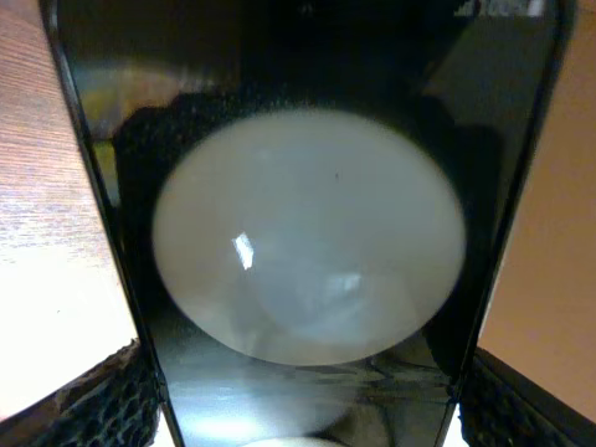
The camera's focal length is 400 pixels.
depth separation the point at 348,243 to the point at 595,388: 675 mm
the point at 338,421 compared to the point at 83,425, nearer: the point at 83,425
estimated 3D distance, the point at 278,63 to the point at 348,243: 35 mm
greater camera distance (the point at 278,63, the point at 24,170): the point at 24,170
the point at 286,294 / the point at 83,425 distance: 41 mm
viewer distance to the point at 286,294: 84 mm
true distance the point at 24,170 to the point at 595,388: 969 mm
